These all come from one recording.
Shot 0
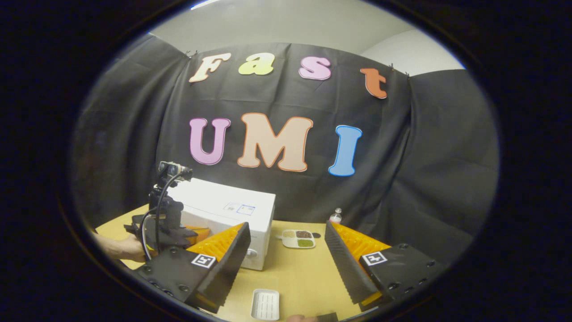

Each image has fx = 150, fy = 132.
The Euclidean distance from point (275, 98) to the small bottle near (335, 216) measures 796 millimetres.
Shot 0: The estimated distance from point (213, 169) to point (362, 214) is 1015 millimetres.
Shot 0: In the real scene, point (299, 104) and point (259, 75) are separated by 331 millimetres, point to point.
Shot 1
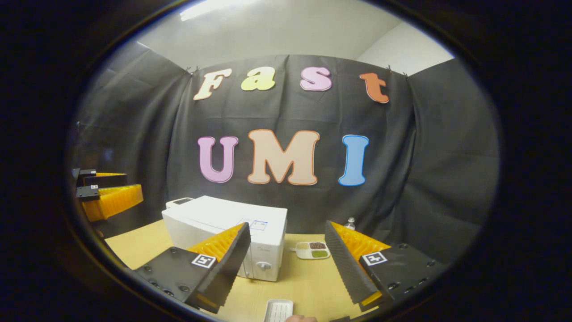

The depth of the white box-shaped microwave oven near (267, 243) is 330 millimetres.
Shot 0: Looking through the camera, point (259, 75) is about 705 millimetres away.
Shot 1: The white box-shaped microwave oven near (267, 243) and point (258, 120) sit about 698 millimetres from each other.
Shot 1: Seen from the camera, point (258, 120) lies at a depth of 781 millimetres.
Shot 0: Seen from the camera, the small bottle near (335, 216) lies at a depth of 675 millimetres.
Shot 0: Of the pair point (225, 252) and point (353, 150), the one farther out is point (353, 150).
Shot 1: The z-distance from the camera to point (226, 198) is 800 millimetres.
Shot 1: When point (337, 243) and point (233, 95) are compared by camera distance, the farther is point (233, 95).
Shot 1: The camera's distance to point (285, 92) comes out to 772 millimetres.
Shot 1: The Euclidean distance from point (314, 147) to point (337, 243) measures 693 millimetres.
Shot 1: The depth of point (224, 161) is 789 millimetres.
